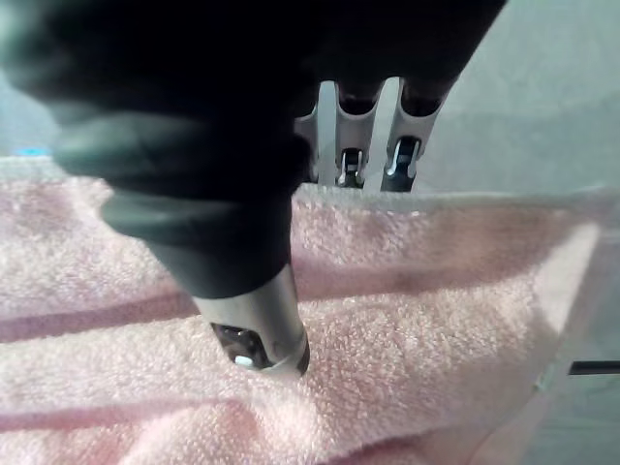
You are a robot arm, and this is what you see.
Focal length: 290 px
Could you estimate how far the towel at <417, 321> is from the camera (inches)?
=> 4.5
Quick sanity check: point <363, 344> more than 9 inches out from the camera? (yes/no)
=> No
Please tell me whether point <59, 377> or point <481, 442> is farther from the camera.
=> point <481, 442>
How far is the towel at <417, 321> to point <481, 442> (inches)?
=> 2.8
